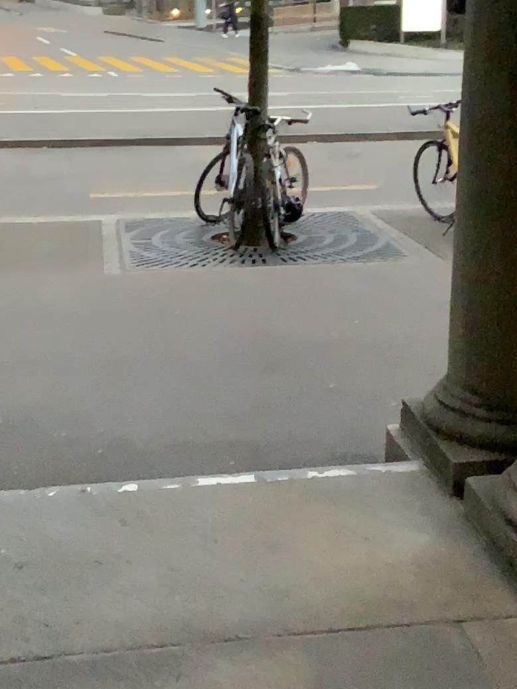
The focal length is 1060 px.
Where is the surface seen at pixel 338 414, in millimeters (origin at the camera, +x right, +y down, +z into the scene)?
(336, 297, 4441)

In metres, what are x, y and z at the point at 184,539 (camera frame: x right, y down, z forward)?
(-0.21, 0.55, 2.98)

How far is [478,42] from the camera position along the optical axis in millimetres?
3019

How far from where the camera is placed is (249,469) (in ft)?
13.0

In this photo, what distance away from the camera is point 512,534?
271cm

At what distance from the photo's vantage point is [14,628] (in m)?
2.54

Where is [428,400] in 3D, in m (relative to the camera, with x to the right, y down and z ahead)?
(0.54, 0.18, 3.38)

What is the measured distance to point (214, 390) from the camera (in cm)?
465

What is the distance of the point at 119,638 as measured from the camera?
2.50 metres

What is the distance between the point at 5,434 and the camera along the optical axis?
419 centimetres

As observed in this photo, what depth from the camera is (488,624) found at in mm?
2549

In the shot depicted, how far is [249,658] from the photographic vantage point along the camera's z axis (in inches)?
95.1
